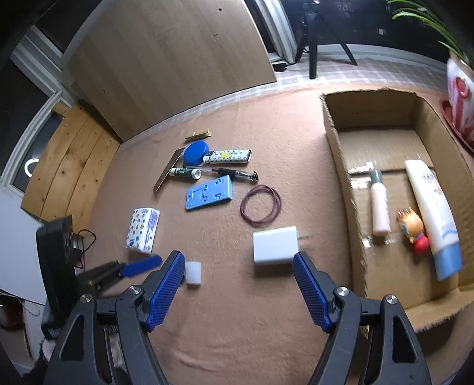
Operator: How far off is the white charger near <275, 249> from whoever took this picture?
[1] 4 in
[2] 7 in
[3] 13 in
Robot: [2] 7 in
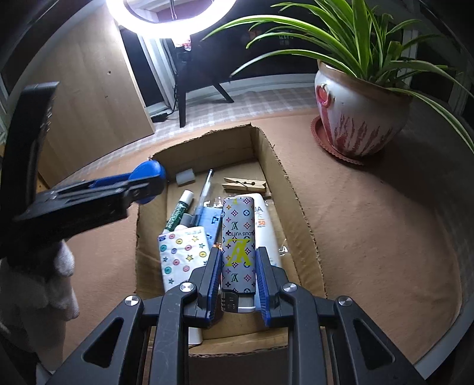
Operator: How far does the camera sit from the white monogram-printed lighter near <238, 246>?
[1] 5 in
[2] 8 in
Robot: [1] 5 in
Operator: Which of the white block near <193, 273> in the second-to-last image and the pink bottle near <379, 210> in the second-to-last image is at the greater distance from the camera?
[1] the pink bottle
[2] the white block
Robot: [2] the white block
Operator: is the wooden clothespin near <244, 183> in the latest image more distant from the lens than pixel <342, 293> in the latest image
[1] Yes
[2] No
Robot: [1] Yes
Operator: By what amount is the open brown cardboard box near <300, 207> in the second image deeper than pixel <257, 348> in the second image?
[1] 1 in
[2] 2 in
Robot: [2] 2 in
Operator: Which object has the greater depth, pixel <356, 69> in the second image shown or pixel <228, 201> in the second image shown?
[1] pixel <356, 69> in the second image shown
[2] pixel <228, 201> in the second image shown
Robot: [1] pixel <356, 69> in the second image shown
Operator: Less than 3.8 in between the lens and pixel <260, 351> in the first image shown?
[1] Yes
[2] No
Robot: [2] No
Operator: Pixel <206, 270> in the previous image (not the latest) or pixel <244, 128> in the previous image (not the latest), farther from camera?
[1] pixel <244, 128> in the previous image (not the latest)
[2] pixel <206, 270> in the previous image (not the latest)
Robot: [1] pixel <244, 128> in the previous image (not the latest)
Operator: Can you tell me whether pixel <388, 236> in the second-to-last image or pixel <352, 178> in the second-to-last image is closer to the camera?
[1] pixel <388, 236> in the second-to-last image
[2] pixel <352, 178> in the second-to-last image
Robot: [1] pixel <388, 236> in the second-to-last image
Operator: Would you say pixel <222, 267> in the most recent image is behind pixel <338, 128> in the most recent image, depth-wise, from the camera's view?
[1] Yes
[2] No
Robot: [2] No
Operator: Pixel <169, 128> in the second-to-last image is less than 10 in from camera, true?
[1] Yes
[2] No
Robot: [2] No
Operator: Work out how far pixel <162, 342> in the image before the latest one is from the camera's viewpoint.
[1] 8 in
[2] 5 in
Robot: [1] 8 in
